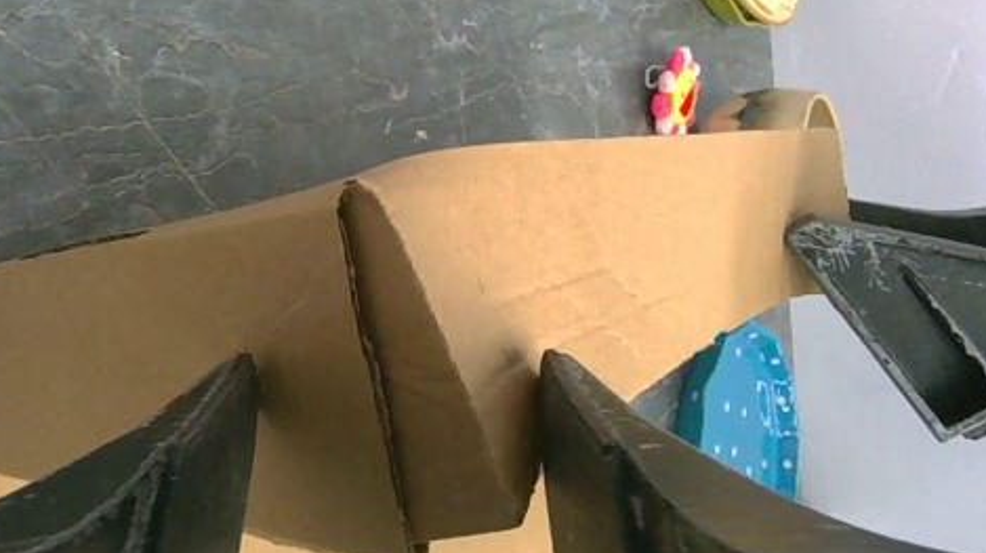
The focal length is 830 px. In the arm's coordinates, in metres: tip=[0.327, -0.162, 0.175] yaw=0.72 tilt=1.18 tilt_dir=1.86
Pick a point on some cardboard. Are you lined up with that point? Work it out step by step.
Cardboard: at (396, 297)
Where the gripper would land if lowered vertically: (395, 367)
Error right in the picture ≈ -0.020 m
Error up in the picture ≈ 0.011 m
Picture right, in the arm's axes = (cos(yaw), sin(yaw)) = (cos(0.72), sin(0.72)) = (0.752, 0.659)
Picture up, in the arm's axes = (-sin(yaw), cos(yaw)) = (-0.659, 0.752)
Move = error right × picture right + error up × picture up = -0.020 × (0.752, 0.659) + 0.011 × (-0.659, 0.752) = (-0.022, -0.005) m
Goal = tip + move = (0.327, -0.162) + (-0.022, -0.005) = (0.305, -0.167) m
Distance to move = √((-0.022)² + (-0.005)²) = 0.023 m
Lined up (within 0.02 m)? 0.023 ≥ 0.02, so no
